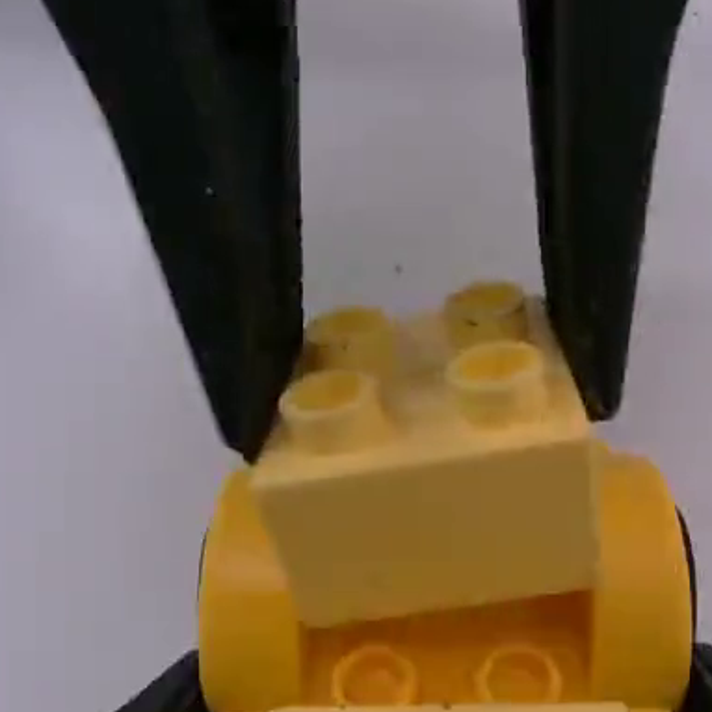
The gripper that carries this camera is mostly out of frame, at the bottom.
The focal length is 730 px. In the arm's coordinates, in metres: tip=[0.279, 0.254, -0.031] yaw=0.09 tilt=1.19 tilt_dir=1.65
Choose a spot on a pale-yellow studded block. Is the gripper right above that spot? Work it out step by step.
Pale-yellow studded block: pixel (430, 532)
Where the gripper would land: (459, 688)
Error right in the picture ≈ -0.004 m
Error up in the picture ≈ 0.001 m
Picture right, in the arm's axes = (cos(yaw), sin(yaw)) = (cos(0.09), sin(0.09)) = (0.996, 0.090)
Picture up, in the arm's axes = (-sin(yaw), cos(yaw)) = (-0.090, 0.996)
Move = error right × picture right + error up × picture up = -0.004 × (0.996, 0.090) + 0.001 × (-0.090, 0.996) = (-0.004, 0.001) m
Goal = tip + move = (0.279, 0.254) + (-0.004, 0.001) = (0.275, 0.255) m
Length of the move = √((-0.004)² + 0.001²) = 0.004 m
Lined up (within 0.02 m)? 0.004 < 0.02, so yes
